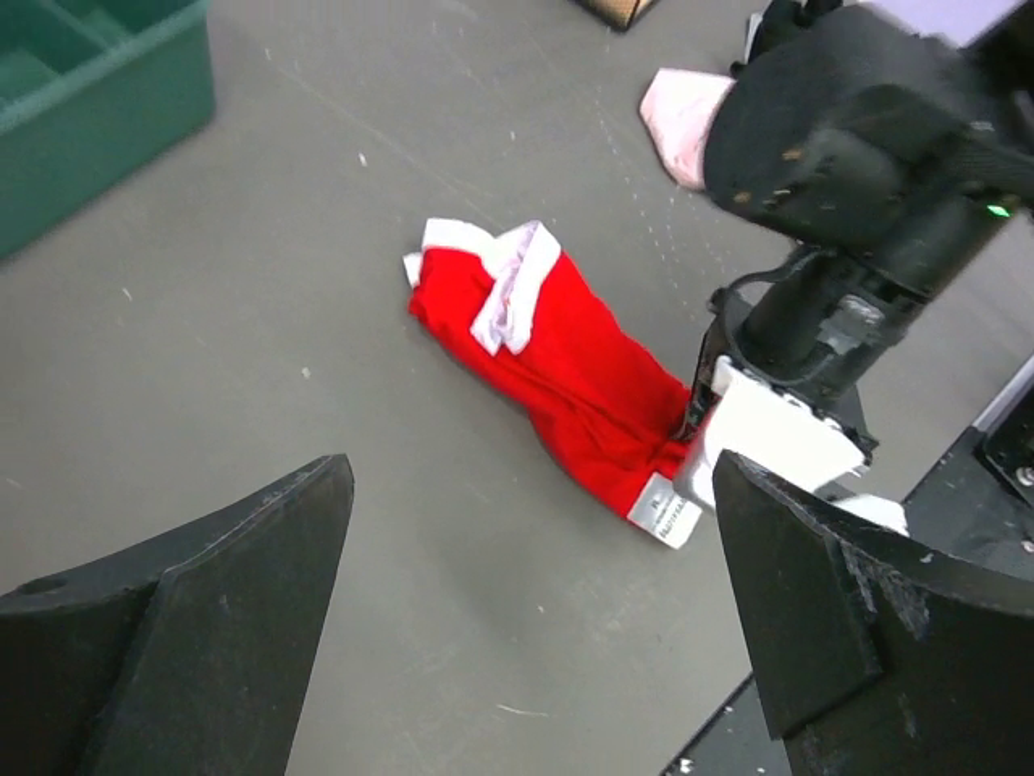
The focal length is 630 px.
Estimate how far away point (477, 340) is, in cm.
36.9
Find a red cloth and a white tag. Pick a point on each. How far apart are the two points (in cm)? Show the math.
Red cloth: pixel (605, 404), depth ≈ 38.1 cm
White tag: pixel (663, 513), depth ≈ 37.0 cm
Gap across the image ≈ 7.1 cm
Depth gap = 38.1 − 37.0 = 1.1 cm
Total distance = √(gap across the image² + depth gap²) = √(7.1² + 1.1²) = 7.2 cm
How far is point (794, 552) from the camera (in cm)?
10.3
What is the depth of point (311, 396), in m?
0.352
